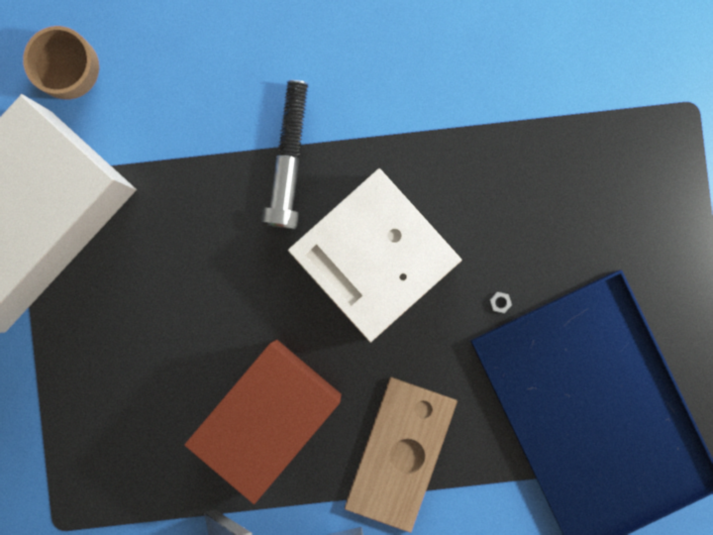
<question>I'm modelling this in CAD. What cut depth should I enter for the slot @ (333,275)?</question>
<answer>0.2 inches</answer>
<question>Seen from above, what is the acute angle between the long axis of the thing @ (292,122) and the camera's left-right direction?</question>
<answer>82 degrees</answer>
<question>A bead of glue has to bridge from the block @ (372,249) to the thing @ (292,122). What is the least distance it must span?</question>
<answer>0.4 inches</answer>
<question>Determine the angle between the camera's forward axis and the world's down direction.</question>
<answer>1 degree</answer>
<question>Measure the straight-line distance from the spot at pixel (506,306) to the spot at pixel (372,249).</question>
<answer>4.2 inches</answer>
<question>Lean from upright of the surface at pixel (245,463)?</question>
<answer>90 degrees</answer>
